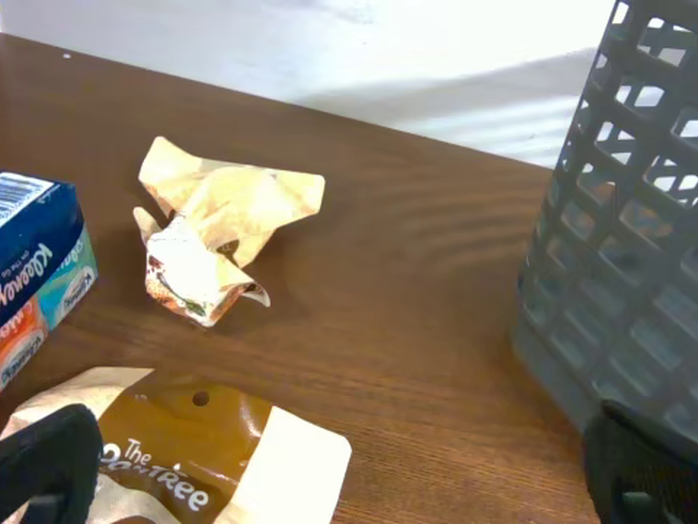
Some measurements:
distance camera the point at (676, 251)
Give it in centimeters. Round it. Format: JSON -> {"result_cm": 20}
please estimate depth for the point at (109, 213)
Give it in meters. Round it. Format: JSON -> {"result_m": 0.38}
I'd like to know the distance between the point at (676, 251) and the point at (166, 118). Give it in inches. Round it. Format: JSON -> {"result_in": 19}
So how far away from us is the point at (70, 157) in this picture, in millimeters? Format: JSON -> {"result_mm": 425}
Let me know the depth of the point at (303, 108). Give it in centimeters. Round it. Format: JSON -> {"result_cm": 60}
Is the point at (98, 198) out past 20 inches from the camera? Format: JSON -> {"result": false}
